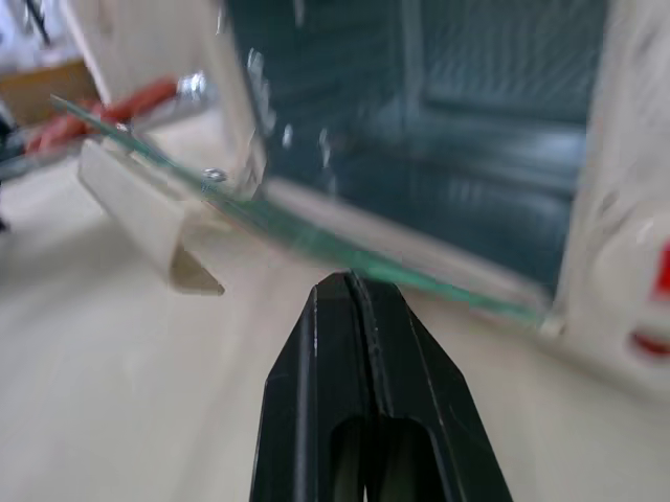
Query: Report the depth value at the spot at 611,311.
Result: 15.5 centimeters
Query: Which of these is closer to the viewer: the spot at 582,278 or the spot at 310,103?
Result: the spot at 582,278
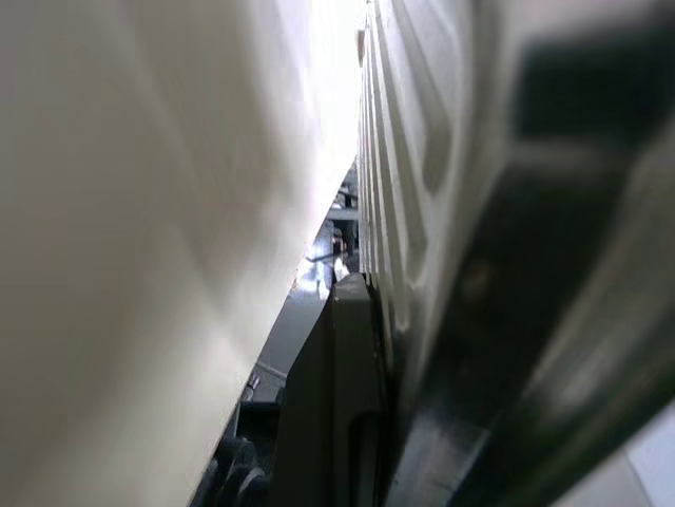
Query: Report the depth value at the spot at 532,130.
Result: 4.5 centimeters
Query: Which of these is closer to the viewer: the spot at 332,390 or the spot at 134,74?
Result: the spot at 332,390
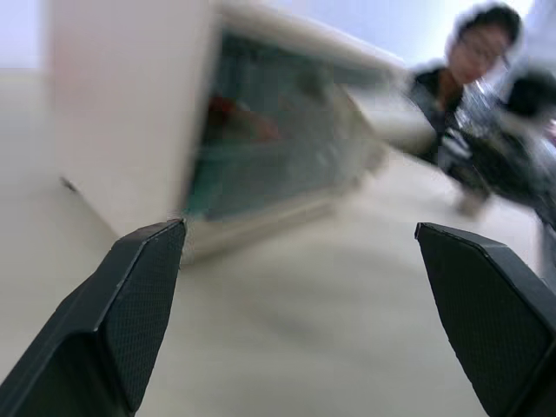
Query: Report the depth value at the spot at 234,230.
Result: 31.0 centimeters
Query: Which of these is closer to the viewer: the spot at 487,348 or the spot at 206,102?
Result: the spot at 487,348
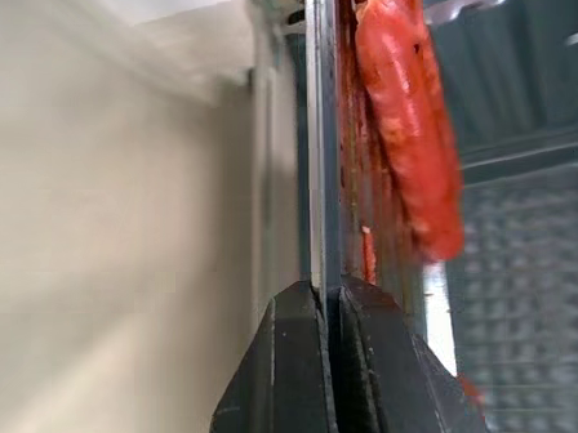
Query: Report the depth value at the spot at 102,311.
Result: 17.4 centimeters
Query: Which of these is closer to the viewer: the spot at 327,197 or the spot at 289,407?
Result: the spot at 289,407
